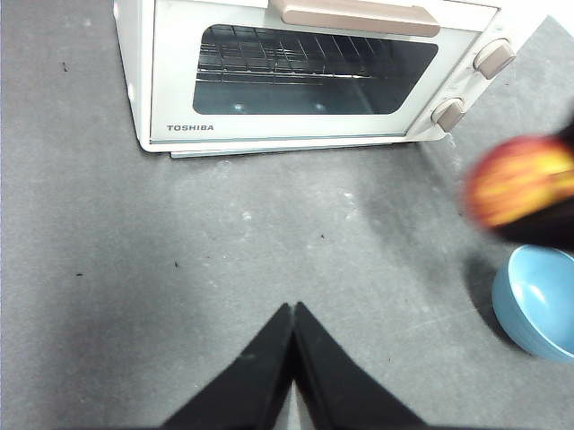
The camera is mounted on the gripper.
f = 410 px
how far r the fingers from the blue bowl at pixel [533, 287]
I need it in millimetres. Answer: 425
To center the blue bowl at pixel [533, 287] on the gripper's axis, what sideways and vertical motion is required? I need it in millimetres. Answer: right: 263, down: 162
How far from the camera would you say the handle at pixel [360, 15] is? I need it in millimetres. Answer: 285
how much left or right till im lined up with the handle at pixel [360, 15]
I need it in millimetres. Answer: right: 45
